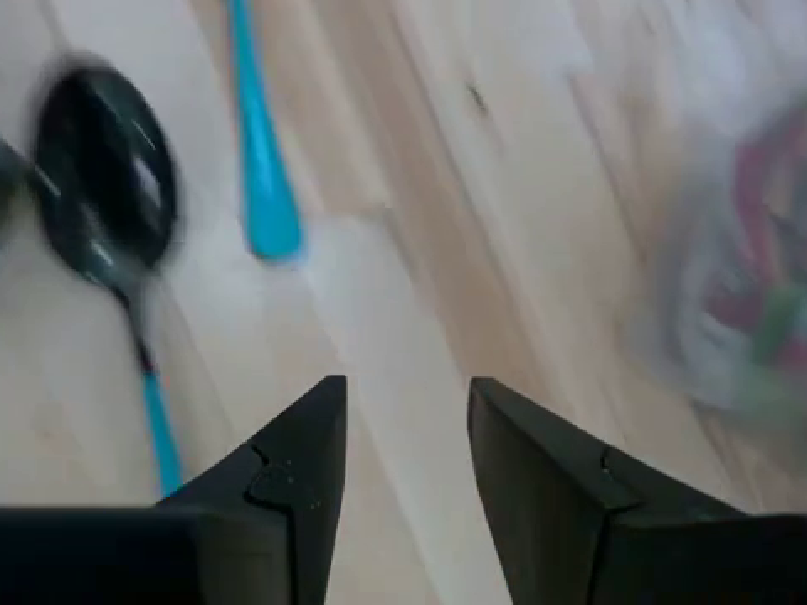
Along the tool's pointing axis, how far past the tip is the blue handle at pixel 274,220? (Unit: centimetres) I'd say 9.5 cm.
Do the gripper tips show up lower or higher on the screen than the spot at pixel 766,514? In the picture, the gripper tips appear higher than the spot at pixel 766,514.
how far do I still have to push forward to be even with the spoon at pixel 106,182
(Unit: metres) That'd be 0.064 m.
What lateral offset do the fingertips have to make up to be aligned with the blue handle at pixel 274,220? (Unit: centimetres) About 4.0 cm left, I think.
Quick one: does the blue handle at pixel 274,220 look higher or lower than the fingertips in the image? The blue handle at pixel 274,220 is higher in the image.
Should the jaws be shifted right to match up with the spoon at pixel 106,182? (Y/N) N
